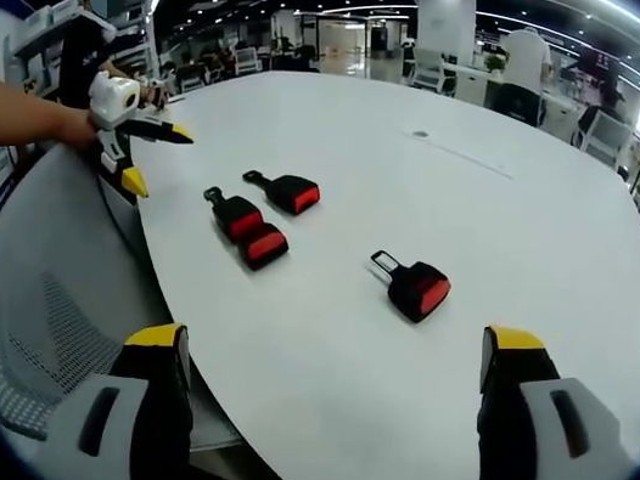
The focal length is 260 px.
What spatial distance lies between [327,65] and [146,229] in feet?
17.057

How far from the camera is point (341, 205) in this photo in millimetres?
385

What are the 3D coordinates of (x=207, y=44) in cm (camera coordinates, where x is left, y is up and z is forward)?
(237.1, 399.0, 383.7)

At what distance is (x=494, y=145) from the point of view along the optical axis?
60.0 cm

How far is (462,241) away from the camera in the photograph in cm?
31.8

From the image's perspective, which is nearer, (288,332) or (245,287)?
(288,332)

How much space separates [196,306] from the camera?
258mm

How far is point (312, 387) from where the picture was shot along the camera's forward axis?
0.197 m

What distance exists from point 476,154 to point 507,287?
1.385 ft

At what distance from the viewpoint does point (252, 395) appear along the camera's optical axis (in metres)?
0.190

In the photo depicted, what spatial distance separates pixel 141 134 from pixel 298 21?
20.290 feet

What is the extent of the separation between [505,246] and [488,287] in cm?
9.4

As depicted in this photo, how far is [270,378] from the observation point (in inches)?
7.99

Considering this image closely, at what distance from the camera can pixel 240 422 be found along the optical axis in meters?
0.170

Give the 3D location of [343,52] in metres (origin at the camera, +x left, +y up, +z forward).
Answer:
(-0.478, 3.830, 4.296)

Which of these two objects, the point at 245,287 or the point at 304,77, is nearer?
the point at 245,287

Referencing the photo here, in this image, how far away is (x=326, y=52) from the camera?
4255 millimetres

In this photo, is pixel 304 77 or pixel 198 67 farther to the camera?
pixel 198 67

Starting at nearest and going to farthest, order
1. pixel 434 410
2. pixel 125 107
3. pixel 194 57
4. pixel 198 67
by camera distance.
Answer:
pixel 434 410
pixel 125 107
pixel 198 67
pixel 194 57

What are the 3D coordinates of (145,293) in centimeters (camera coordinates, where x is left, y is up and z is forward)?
(22.3, -7.2, 27.3)

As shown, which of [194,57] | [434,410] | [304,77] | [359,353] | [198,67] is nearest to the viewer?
[434,410]

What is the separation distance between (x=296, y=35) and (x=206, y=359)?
6.306 metres

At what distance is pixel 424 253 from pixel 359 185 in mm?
177
